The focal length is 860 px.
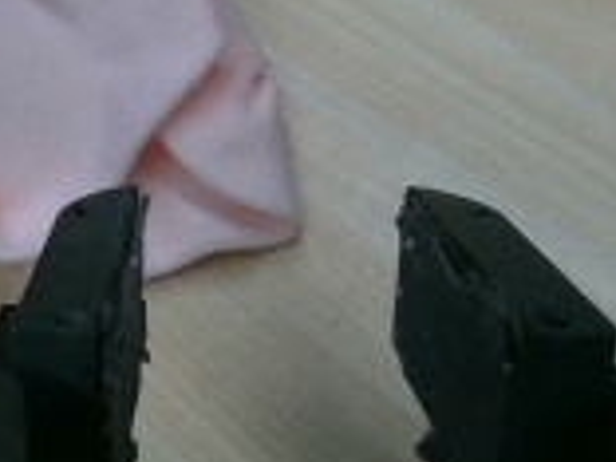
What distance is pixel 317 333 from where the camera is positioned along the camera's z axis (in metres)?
0.14

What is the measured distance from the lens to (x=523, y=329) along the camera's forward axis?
0.07 meters

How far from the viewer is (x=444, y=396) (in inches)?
3.37

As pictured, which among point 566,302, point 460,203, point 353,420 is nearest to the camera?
point 566,302

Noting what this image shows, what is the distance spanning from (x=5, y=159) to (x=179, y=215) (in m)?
0.03

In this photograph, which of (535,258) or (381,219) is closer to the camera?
(535,258)

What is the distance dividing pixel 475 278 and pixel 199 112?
72mm

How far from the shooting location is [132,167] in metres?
0.14

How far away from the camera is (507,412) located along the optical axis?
0.07m

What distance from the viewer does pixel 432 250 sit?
3.53 inches

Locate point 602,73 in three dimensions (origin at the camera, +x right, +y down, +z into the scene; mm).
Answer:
(49, -27, 153)

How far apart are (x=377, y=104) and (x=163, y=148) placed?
39 mm

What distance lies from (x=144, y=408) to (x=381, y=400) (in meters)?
0.04

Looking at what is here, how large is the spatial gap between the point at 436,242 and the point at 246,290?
0.189ft

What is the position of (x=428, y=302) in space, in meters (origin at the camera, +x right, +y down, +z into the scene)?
(0.012, 0.007, 0.090)

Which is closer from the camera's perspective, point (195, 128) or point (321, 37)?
point (195, 128)

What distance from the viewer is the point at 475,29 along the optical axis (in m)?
0.16

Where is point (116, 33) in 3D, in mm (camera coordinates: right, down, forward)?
(-33, -34, 143)

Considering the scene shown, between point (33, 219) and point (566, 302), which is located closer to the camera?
point (566, 302)

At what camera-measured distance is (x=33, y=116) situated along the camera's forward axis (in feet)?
0.46

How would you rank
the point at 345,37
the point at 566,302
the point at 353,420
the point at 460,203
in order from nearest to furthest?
1. the point at 566,302
2. the point at 460,203
3. the point at 353,420
4. the point at 345,37

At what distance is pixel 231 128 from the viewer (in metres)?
0.14
